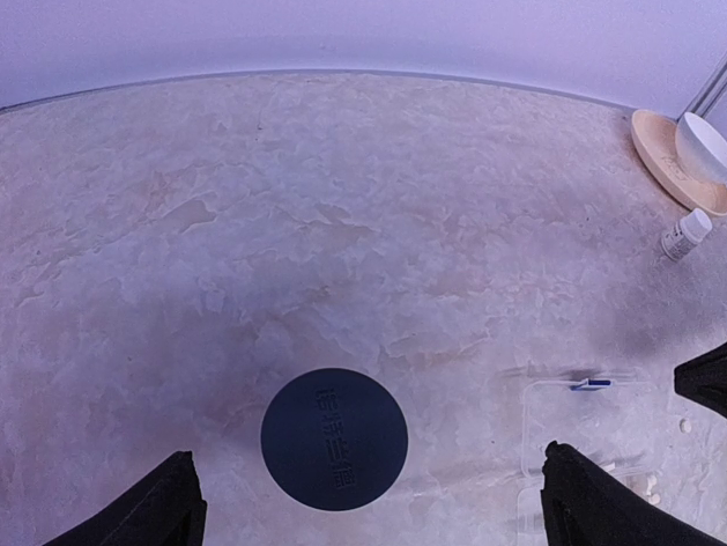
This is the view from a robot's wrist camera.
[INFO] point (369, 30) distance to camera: 413 millimetres
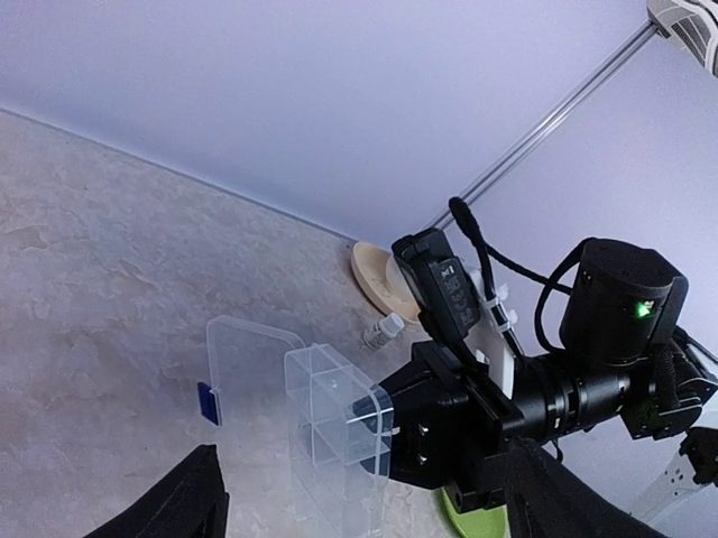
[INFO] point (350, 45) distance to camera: 520 millimetres
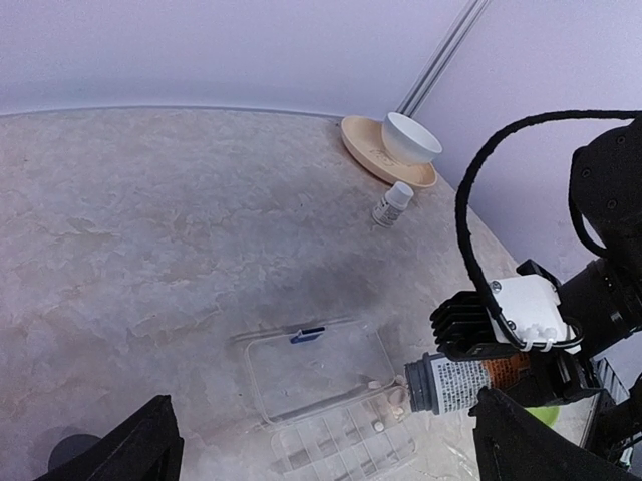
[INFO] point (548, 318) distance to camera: 167 millimetres
